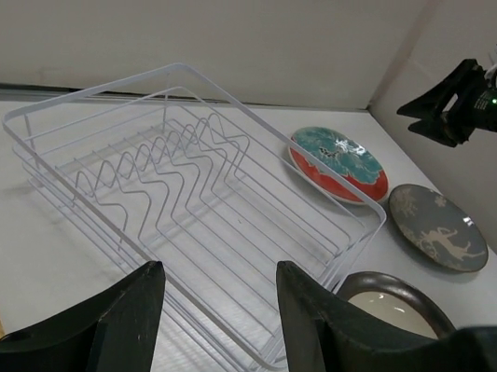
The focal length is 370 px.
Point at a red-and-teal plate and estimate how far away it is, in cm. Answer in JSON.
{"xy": [338, 162], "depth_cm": 74.3}
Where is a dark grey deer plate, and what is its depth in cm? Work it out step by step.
Pixel: (437, 225)
Endpoints: (392, 189), (483, 267)
Size in pixels = √((483 − 392)² + (267 − 189)²) = 120 px
True size ≈ 21.4 cm
Depth = focal length × true size / size in pixels = 370 × 21.4 / 120 = 66.0 cm
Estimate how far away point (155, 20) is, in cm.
60.9
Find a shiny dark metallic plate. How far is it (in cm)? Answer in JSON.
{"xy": [393, 306], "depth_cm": 53.7}
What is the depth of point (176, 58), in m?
0.678
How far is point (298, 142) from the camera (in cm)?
72.4
